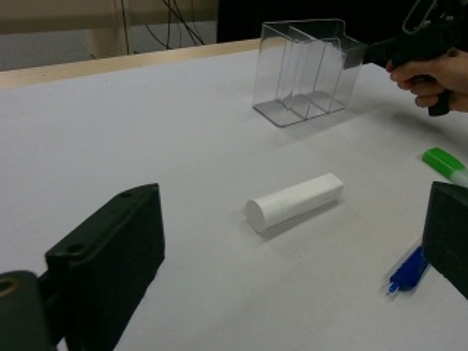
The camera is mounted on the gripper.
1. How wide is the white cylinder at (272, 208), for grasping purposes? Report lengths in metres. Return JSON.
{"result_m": 0.022}
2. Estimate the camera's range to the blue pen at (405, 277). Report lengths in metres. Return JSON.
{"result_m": 0.226}
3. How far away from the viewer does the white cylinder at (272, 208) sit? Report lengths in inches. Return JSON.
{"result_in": 9.5}
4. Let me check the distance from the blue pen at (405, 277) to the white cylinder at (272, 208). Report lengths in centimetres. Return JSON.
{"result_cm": 10.7}
